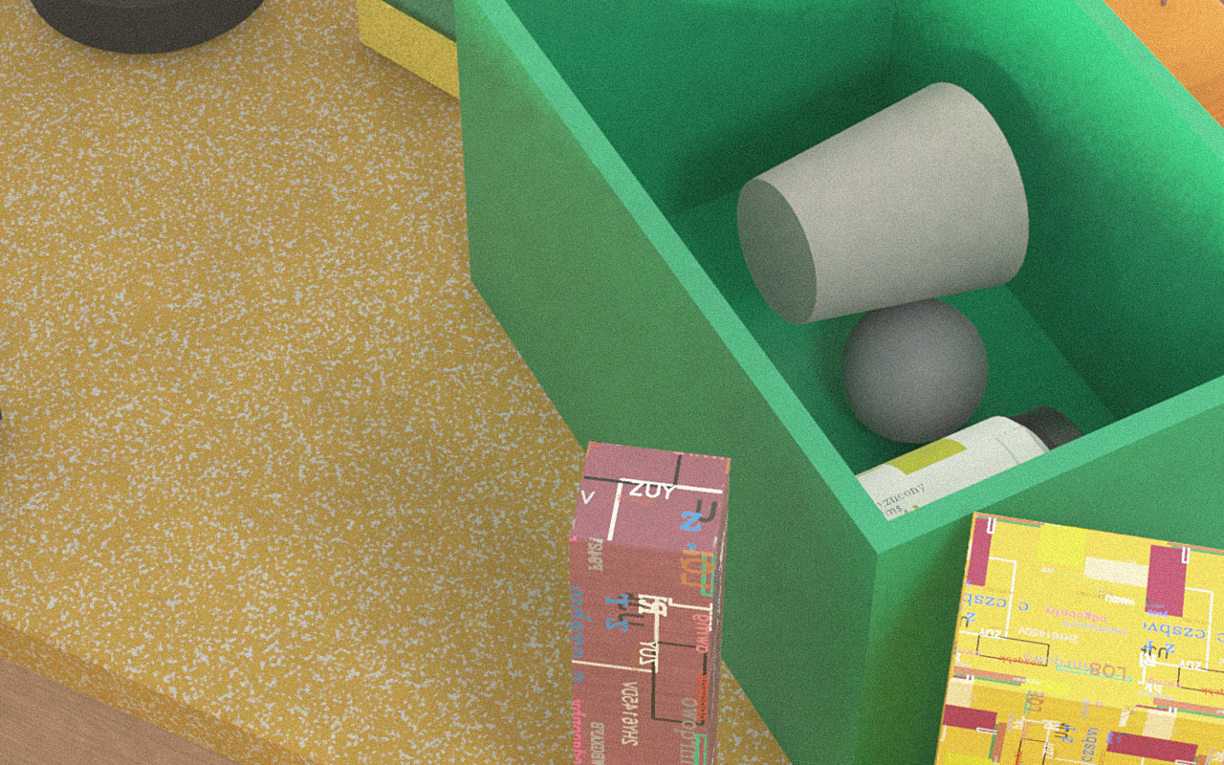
If you stretched a string from the surface at (779, 207) straight to the cup at (887, 211), how long would it be? A rough figure will do. Don't use digits. Thirty-nine millimetres.
i need the depth for the ball at (913, 370)
A rough figure will do. Don't use digits. One thousand sixty-nine millimetres.
Is the surface at (779, 207) set back farther from the camera than the surface at (986, 694)? Reply YES or NO. YES.
What is the depth value of the cup at (887, 211)? A rough figure will do. Don't use digits. One thousand forty-one millimetres.
Are the camera and the surface at (204, 6) separated by more than 600 millimetres? Reply YES or NO. YES.
The surface at (1220, 113) is how far from the camera? A rough figure will do. Don't use digits. One thousand one hundred seventy-one millimetres.
